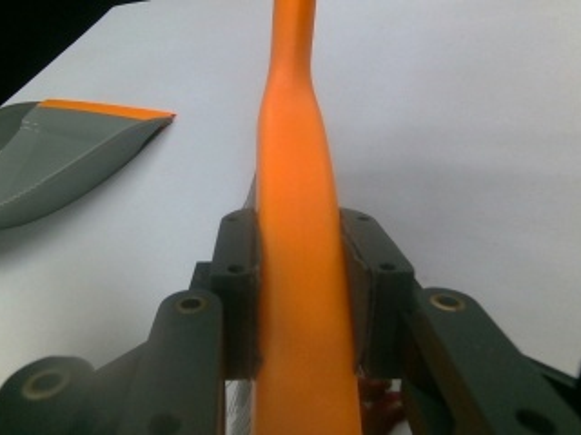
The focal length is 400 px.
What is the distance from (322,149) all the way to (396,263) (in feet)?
0.132

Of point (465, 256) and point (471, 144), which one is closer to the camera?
point (465, 256)

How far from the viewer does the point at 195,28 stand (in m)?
0.364

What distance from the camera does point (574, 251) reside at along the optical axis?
141 millimetres

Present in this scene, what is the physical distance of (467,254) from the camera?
0.494 ft

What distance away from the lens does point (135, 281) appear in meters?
0.188

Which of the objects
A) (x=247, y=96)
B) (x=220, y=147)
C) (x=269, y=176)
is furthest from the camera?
(x=247, y=96)

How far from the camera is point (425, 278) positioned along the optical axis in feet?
0.490

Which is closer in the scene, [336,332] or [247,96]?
[336,332]

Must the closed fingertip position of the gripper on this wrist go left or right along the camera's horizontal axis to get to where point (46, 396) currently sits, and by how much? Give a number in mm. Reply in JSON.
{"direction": "left", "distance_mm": 33}

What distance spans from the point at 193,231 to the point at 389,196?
9.7 cm

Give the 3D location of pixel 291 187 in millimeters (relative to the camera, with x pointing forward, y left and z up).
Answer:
(93, 0, 7)

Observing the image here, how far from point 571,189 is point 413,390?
127 mm

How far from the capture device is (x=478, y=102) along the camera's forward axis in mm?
198

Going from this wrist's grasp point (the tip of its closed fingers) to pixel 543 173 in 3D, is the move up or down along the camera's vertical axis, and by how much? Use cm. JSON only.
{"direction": "up", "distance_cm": 2.4}

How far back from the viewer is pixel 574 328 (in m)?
0.126

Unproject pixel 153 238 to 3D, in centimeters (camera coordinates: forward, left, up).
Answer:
(20.4, 7.3, -1.1)

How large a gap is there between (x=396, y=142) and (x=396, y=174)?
0.022 meters

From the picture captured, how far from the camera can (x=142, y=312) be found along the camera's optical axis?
0.176 meters

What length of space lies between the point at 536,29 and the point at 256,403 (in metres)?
0.241

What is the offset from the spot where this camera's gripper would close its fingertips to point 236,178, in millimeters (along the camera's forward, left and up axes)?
(101, 29, 28)

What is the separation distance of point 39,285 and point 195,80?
18.3 cm

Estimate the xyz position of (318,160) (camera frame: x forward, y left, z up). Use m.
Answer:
(0.099, -0.007, 0.014)

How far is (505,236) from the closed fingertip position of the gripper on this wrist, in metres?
0.088

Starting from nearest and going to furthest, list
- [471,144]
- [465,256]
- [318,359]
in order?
[318,359], [465,256], [471,144]

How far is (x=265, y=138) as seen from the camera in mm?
106

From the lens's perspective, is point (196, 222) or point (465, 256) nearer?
point (465, 256)
